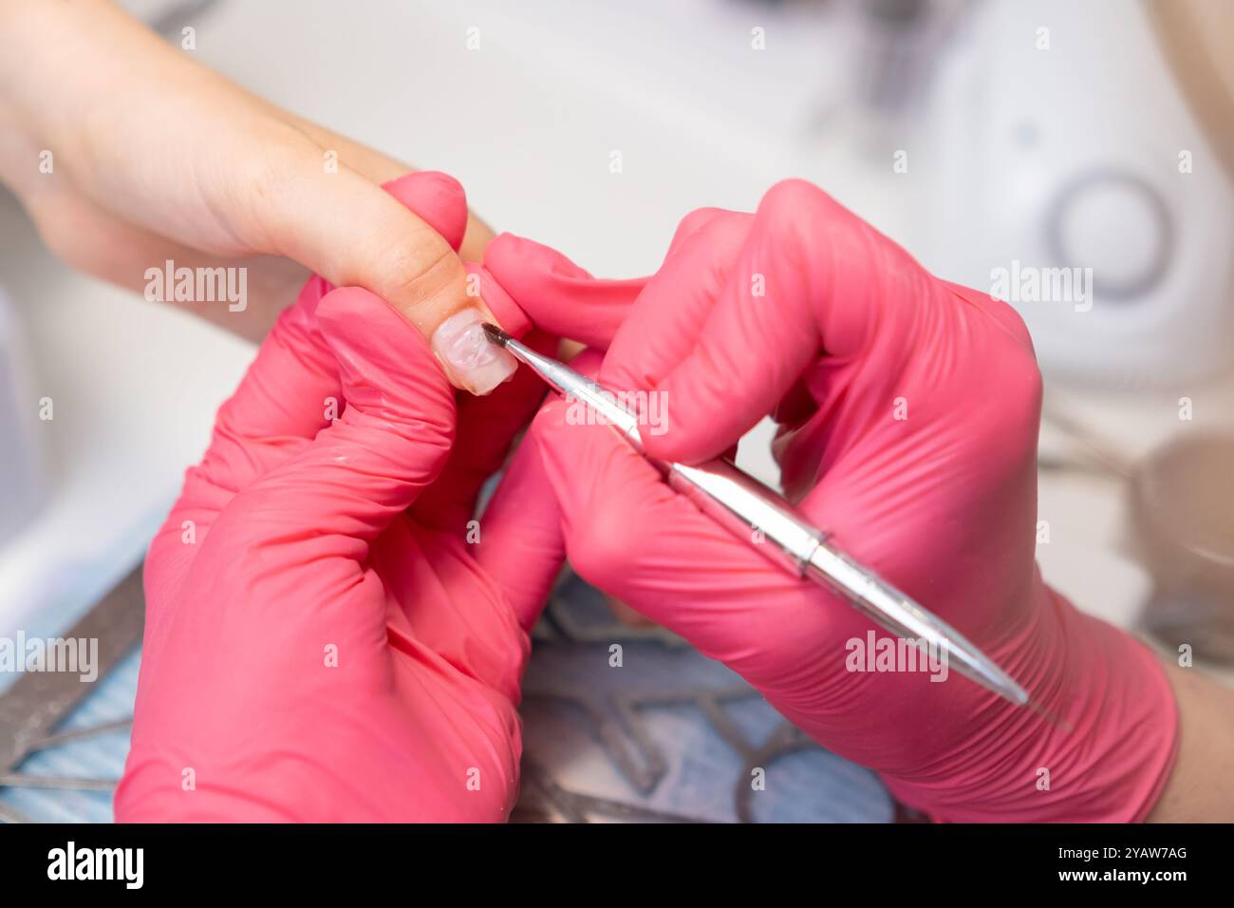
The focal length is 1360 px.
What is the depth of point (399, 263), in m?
0.269
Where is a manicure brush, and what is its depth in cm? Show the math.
Pixel: (776, 531)
Endpoints: (484, 328), (1024, 702)
Span in the image = sqrt((1024 - 484)^2 + (702 - 328)^2) = 657 px
Actual span: about 11.6 cm
Distance from the camera = focal length * actual span / span in the image = 1360 * 11.6 / 657 = 24.0 cm
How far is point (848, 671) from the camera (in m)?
0.255
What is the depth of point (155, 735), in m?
0.250
